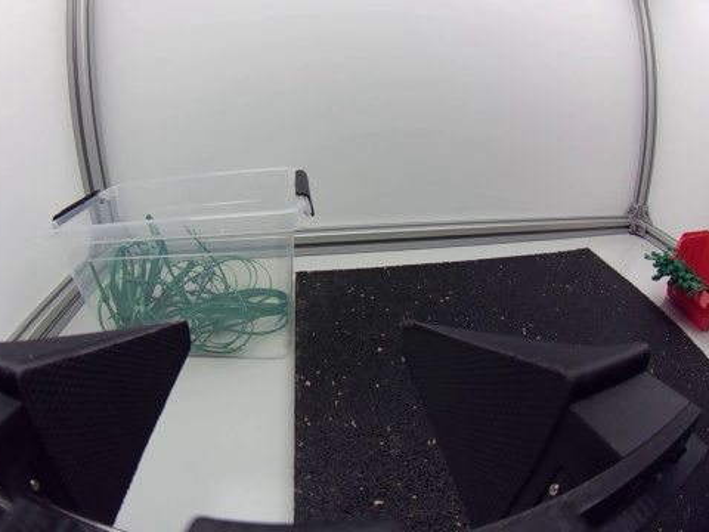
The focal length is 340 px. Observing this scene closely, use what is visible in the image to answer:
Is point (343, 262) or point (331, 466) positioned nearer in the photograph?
point (331, 466)

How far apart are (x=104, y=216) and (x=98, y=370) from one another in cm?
40.3

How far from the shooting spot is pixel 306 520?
187mm

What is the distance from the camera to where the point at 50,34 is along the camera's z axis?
268 mm

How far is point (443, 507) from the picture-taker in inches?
7.77

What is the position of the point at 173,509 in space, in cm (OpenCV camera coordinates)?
(-12.8, 19.6, 18.2)

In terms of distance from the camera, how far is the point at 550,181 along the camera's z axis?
25.84 inches

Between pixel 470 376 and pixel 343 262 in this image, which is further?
pixel 343 262

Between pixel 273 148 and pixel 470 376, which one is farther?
pixel 273 148

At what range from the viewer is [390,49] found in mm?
488

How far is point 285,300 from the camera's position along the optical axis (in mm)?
313

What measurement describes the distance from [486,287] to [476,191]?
0.250 m

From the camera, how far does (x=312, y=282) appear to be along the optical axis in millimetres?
480

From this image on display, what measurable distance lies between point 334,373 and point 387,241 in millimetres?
331

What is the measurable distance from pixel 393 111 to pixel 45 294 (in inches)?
25.79

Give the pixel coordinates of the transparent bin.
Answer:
[198,266]

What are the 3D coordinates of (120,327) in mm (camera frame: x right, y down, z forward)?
(-259, 75, 306)

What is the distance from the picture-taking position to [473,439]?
0.253 feet
